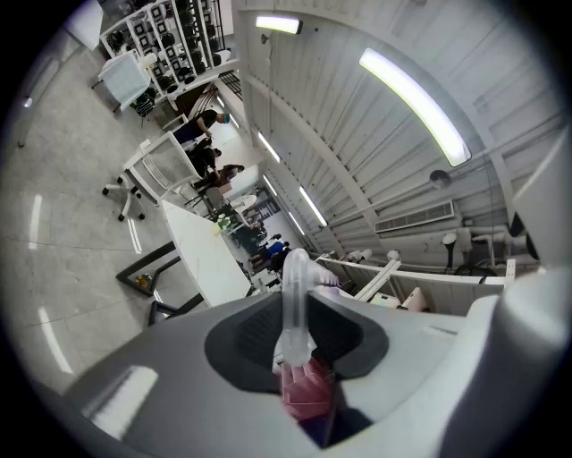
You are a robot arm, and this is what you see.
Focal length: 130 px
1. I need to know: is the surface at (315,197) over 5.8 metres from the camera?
nope
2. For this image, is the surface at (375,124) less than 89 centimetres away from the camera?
nope
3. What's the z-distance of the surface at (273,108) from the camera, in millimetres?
2855
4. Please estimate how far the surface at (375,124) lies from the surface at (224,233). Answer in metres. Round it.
4.38
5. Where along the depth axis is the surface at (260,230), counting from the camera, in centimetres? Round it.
481
